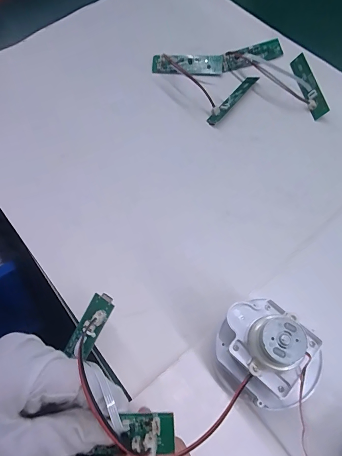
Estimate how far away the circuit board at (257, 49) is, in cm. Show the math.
Endpoints: (222, 64), (281, 47)
Physical size ≈ 7.3 cm
Size in the image = √((281 − 222)² + (64 − 47)²) = 61 px
Focal length ≈ 310 px
Distance = focal length × physical size / size in the image = 310 × 7.3 / 61 = 37.1 cm
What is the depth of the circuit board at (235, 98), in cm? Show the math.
Endpoints: (253, 76), (208, 123)
Physical size ≈ 7.3 cm
Size in the image = √((253 − 208)² + (123 − 76)²) = 65 px
Distance = focal length × physical size / size in the image = 310 × 7.3 / 65 = 34.8 cm
